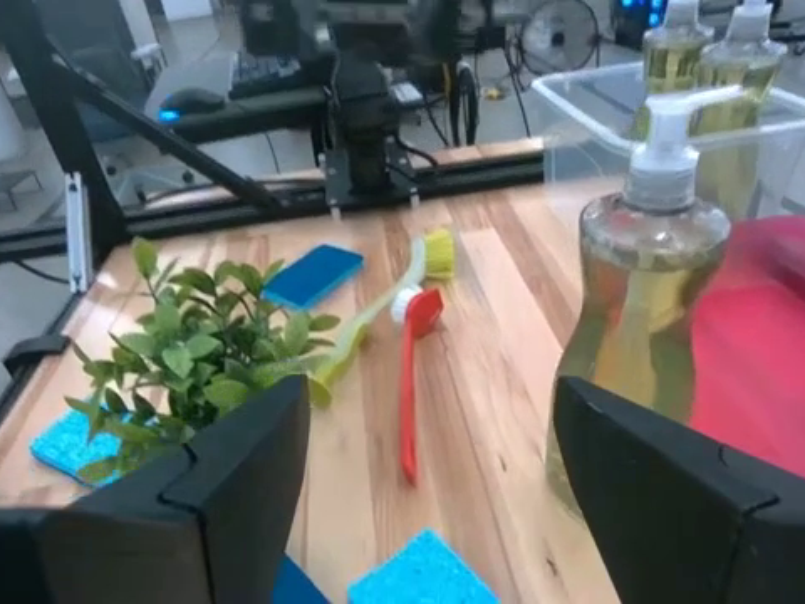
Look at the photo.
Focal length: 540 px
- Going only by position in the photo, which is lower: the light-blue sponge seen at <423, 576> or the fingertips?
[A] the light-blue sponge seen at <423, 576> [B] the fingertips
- A
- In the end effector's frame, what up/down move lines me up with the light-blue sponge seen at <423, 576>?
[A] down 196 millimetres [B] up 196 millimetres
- A
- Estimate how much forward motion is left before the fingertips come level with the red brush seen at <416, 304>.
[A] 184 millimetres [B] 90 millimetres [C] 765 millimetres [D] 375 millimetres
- D
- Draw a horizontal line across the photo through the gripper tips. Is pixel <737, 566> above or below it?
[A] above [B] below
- B
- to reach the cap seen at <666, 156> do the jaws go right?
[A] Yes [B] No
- A
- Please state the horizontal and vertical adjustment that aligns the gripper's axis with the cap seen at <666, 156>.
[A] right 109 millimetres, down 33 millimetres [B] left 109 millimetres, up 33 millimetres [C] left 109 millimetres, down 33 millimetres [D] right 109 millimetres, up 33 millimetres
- D
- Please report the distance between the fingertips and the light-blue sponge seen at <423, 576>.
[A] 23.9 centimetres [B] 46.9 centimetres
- A
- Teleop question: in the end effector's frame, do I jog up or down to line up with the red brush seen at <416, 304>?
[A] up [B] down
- B
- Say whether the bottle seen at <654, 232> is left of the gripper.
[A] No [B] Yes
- A
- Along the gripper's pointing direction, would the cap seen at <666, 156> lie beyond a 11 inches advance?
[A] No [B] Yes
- A
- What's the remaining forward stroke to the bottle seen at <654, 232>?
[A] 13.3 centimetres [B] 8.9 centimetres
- A
